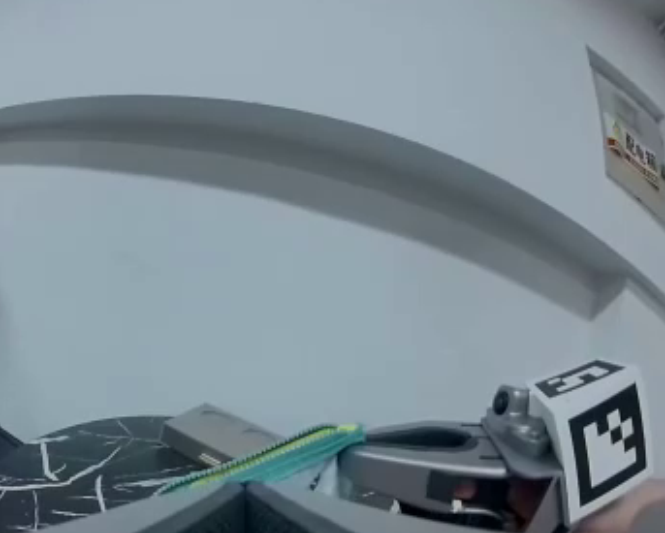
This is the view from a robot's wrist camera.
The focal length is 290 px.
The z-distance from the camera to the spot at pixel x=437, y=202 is 83 cm.
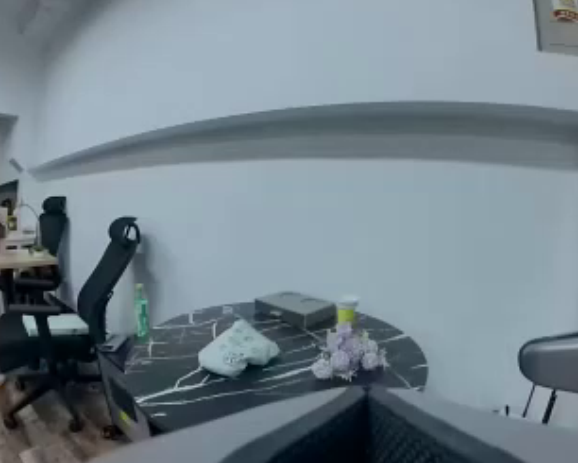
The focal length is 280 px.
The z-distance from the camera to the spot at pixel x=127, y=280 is 190 cm.
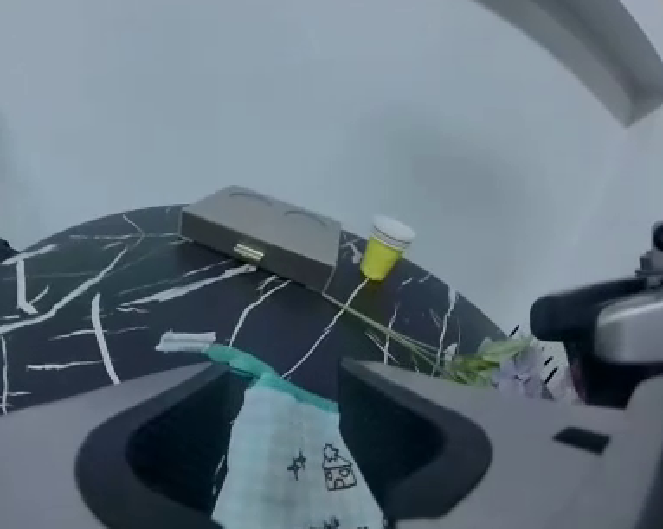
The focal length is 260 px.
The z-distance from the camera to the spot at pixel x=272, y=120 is 47 cm.
